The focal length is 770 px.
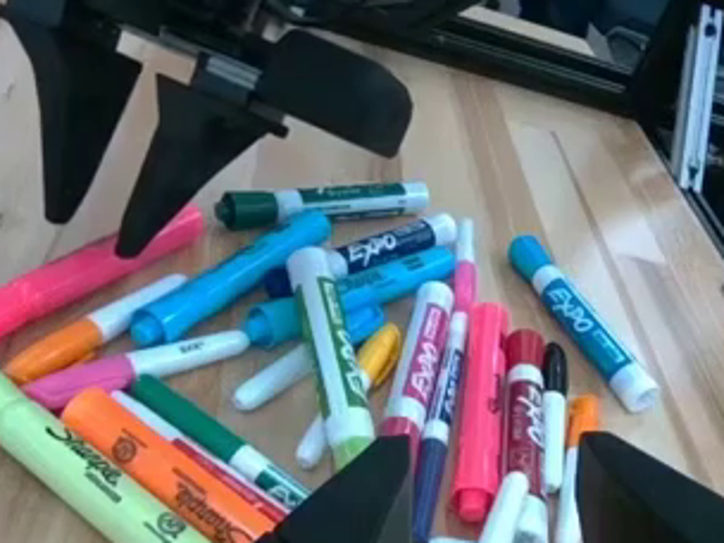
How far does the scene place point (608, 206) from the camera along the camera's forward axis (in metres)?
0.52

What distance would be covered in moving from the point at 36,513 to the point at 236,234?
17.3 centimetres

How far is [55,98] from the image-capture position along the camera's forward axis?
0.29m

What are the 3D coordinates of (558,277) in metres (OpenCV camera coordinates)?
(0.104, 0.003, 0.401)

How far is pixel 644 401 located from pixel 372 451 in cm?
28.8

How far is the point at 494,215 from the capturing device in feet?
1.54

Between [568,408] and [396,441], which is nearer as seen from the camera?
[396,441]

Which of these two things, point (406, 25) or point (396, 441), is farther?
point (406, 25)

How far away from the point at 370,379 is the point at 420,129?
26.4cm

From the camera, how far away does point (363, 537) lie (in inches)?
2.83

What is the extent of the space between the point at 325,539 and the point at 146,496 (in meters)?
0.18

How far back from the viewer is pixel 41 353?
0.28 m

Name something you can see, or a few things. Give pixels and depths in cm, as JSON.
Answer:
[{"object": "pink highlighter", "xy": [55, 291], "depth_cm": 30.1}]

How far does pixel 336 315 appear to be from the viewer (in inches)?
12.02

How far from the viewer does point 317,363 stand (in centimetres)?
29.1

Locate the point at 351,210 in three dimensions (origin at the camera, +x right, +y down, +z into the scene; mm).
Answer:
(-5, -31, 408)

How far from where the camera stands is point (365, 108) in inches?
10.08

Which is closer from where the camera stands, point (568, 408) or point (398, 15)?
point (568, 408)
